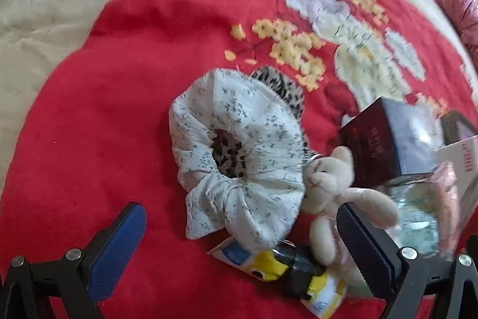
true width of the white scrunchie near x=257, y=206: 75 millimeters
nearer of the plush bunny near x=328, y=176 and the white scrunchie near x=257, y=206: the white scrunchie
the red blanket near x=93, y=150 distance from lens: 143 millimeters
